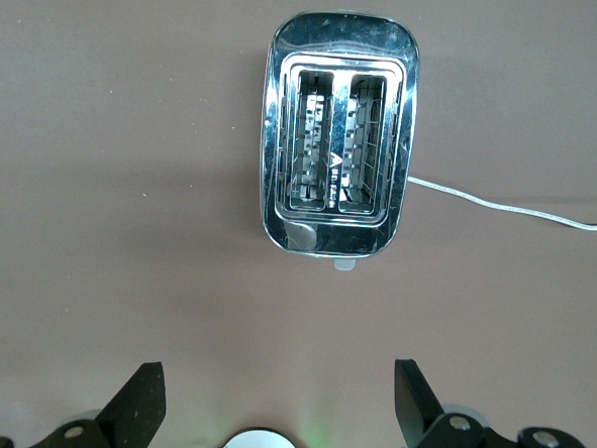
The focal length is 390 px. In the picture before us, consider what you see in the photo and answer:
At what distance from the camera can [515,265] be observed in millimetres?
608

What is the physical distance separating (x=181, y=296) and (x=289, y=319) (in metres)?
0.18

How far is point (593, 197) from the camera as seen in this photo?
0.58 metres

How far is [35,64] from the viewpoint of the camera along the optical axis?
555mm

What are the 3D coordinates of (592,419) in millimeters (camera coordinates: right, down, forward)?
(519, 345, 674)

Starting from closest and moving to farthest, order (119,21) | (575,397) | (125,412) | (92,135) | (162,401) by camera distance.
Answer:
1. (125,412)
2. (162,401)
3. (119,21)
4. (92,135)
5. (575,397)

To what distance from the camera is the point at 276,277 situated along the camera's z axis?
62.5 cm

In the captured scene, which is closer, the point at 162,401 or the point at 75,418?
the point at 162,401

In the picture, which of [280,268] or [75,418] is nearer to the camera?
[280,268]

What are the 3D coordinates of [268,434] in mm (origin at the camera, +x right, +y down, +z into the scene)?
(-54, 376, 693)

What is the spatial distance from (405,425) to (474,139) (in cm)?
51.9

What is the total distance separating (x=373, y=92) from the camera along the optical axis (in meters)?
0.42

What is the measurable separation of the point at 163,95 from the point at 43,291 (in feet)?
1.24

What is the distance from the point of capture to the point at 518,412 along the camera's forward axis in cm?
67.4

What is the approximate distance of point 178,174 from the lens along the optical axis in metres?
0.59

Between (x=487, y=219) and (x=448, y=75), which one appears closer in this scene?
(x=448, y=75)

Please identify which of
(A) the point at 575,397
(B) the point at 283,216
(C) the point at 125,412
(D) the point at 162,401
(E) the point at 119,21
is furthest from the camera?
(A) the point at 575,397

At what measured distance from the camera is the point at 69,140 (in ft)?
1.90

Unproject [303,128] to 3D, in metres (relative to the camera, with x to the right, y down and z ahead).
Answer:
(0.006, -0.104, 0.425)

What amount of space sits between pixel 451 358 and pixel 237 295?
1.225 feet

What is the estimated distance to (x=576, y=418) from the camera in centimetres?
67.4

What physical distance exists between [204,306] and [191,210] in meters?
0.16

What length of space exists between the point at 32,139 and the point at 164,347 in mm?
382
